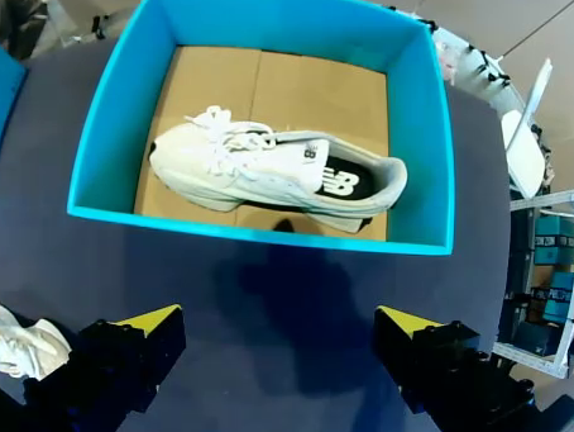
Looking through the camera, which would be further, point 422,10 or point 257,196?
point 422,10

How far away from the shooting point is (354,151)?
27.6 cm

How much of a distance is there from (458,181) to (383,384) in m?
0.360

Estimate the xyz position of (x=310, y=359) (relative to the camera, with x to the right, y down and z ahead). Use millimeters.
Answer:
(34, 201, 337)

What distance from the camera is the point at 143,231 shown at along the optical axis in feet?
1.068

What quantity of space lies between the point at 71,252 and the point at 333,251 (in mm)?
394

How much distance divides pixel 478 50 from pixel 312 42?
80.86 inches

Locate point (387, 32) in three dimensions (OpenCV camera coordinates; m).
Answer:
(0.142, -0.254, 0.287)

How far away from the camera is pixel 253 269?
0.339 m

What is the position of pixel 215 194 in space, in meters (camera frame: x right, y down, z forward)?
(-0.077, -0.023, 0.279)

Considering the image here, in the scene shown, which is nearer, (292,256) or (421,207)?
(421,207)

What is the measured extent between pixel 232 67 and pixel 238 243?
263 mm

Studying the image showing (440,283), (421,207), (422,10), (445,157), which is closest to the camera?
(445,157)

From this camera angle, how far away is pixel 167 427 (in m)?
0.297

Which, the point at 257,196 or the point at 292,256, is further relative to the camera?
the point at 292,256

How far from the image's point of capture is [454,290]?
0.374 meters

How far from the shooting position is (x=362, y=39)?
0.316 metres

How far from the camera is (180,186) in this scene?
282 millimetres

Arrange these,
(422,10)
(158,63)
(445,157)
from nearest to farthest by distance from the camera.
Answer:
(445,157) → (158,63) → (422,10)

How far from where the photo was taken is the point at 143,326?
80mm

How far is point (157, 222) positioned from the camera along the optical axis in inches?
7.71

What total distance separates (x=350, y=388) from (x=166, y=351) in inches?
14.21

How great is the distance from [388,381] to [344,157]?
1.152 feet
